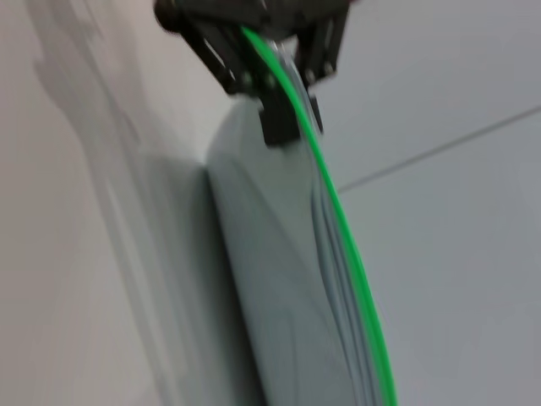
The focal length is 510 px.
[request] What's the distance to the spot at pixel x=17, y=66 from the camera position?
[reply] 15.9 cm
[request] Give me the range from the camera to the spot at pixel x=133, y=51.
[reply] 26.0 cm
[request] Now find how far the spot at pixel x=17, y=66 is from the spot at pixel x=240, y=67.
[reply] 6.9 cm
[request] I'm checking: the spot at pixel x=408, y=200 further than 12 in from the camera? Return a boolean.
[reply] true
